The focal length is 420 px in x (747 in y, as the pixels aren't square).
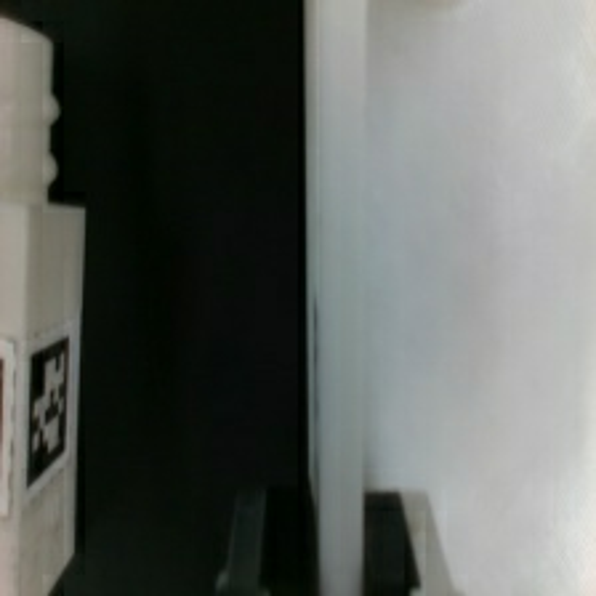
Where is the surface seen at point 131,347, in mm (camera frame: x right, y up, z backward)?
(-54, -10, -133)

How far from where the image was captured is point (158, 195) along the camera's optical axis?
0.13 metres

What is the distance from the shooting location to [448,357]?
126mm

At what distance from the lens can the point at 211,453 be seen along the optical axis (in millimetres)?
136

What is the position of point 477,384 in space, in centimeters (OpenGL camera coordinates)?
(5.3, -1.5, -12.7)

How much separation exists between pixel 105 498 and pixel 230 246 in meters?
0.06

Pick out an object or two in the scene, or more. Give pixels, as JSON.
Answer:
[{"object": "rim wall", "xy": [336, 267]}]

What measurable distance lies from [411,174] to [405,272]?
0.054 feet

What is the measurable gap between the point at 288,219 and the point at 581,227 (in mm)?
88

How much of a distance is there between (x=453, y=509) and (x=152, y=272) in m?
0.10

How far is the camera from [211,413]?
13.5 cm

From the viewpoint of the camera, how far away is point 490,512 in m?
0.13

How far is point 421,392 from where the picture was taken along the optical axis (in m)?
0.13

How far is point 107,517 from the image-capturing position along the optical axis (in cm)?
13.5

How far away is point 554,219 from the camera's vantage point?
12.5 cm
